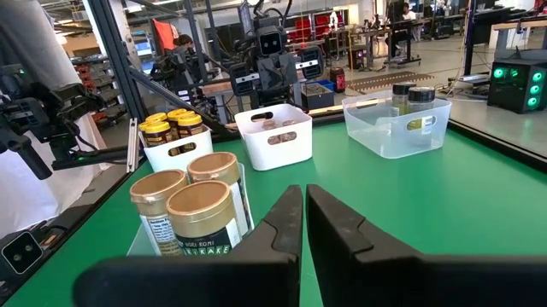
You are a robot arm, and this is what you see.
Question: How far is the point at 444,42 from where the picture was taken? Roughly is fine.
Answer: The point at 444,42 sits about 4.63 metres away.

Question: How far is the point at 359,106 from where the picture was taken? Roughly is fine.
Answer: The point at 359,106 sits about 0.69 metres away.

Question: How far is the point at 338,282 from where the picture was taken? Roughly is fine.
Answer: The point at 338,282 sits about 0.07 metres away.

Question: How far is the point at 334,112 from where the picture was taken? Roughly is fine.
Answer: The point at 334,112 sits about 0.81 metres away.

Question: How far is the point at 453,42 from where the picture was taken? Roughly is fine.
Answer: The point at 453,42 sits about 4.54 metres away.

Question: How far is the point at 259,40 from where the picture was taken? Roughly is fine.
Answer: The point at 259,40 sits about 0.53 metres away.

